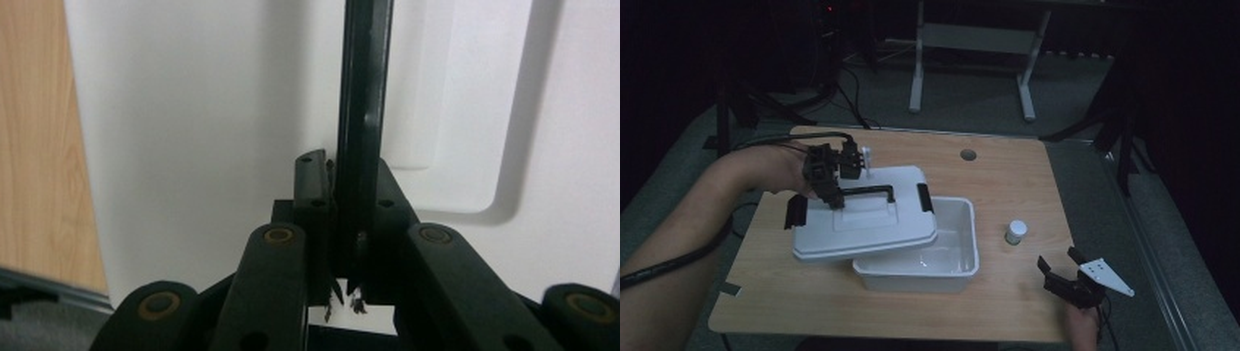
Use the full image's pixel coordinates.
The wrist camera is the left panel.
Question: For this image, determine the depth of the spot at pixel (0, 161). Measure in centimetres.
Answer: Close to 36.0 centimetres.

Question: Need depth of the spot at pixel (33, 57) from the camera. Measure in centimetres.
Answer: It's about 32.2 centimetres away.

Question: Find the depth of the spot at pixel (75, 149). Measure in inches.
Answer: 13.8 inches.

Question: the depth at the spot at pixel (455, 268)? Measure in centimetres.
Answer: The depth is 6.6 centimetres.

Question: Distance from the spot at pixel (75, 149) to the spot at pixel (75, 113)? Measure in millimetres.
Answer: roughly 37 millimetres

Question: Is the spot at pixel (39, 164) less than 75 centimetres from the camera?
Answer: Yep

